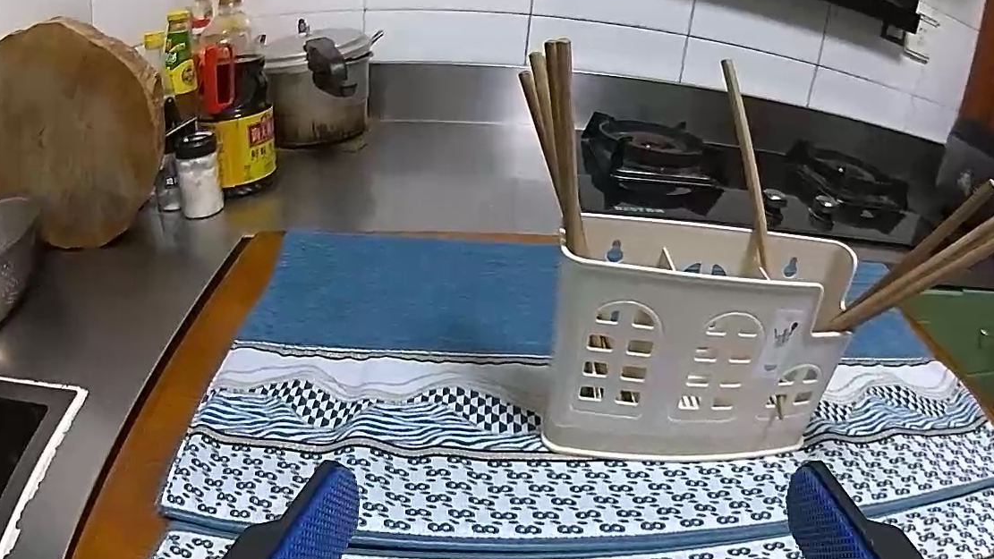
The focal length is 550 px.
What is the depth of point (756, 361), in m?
0.31
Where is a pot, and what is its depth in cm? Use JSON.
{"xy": [315, 71], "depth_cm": 71.2}
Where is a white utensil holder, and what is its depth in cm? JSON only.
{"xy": [678, 353], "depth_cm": 30.7}
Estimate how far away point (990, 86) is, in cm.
105.5
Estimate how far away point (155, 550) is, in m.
0.23
